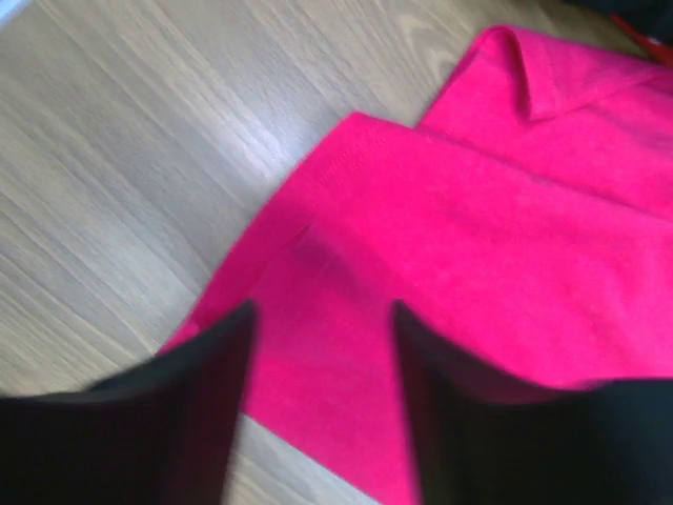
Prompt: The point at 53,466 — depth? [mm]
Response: 51 millimetres.

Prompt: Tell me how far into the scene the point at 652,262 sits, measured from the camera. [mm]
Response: 226 millimetres.

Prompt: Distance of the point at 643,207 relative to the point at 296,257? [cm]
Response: 19.4 centimetres.

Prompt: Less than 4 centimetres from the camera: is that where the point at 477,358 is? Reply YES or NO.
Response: NO.

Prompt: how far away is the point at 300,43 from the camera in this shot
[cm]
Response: 19.8 centimetres.

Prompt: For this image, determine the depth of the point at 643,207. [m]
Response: 0.227 metres.

